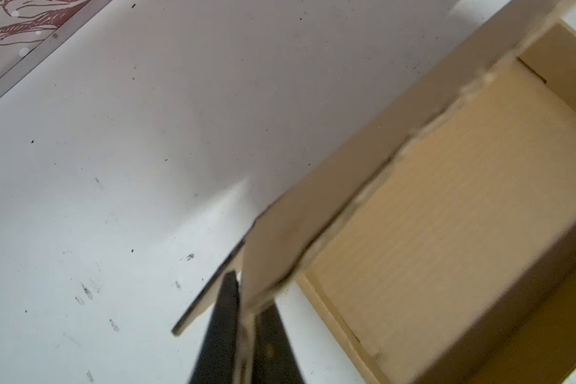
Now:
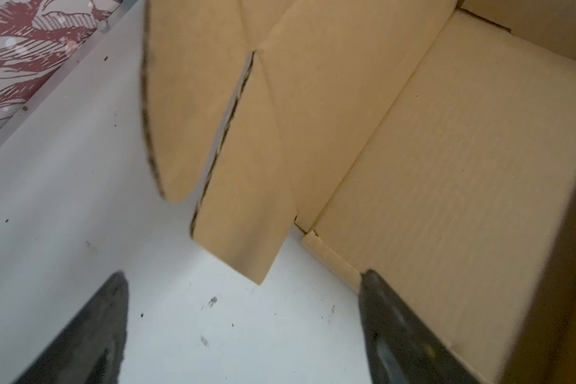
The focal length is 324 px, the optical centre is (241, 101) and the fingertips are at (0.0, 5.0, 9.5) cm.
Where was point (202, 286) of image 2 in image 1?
[185, 242]
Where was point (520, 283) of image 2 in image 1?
[454, 322]
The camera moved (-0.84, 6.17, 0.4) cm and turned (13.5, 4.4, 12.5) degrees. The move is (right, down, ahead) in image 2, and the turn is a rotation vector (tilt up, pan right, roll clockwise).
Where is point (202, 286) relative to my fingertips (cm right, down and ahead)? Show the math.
Match in image 1: (185, 242)
Lens distortion: small
With the camera's turn undone = (185, 242) rotated by (-13.5, -4.4, -12.5) degrees = (195, 362)
Shift in y = 362 - 286 = 76 px
Pixels from centre = 362 - 101 = 261 px
Depth = (focal length * move down - pixels from centre * move ahead) / shift = (324 * 6.17 - 261 * 0.4) / 76 = (1999.08 - 104.4) / 76 = 1894.68 / 76 = 24.9 cm
Right of the camera ≈ -3.0 cm
Down from the camera ≈ 13.3 cm
From the fingertips = (right, down, depth) - fingertips = (-3.0, 13.3, 24.9) - (0.0, 5.0, 9.5) = (-3.0, 8.3, 15.4) cm
Between the fingers? no
